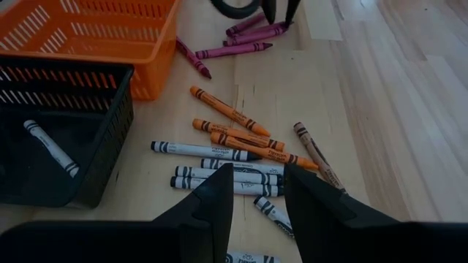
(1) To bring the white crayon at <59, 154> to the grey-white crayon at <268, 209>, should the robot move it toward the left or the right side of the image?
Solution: Right.
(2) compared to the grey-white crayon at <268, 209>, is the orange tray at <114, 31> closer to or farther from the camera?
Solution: Farther.
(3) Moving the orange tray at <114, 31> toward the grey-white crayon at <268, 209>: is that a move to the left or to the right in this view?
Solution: Right.
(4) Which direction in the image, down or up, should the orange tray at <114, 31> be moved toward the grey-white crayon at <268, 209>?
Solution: Down.
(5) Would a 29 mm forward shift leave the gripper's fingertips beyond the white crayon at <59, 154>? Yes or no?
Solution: No.
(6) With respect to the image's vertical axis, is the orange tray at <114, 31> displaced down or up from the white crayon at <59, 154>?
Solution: Up.
